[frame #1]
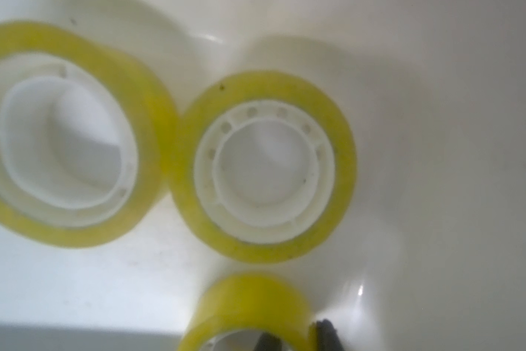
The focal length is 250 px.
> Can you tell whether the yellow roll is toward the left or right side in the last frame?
left
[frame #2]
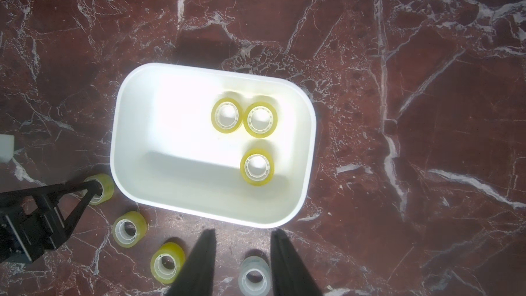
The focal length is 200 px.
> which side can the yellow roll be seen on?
left
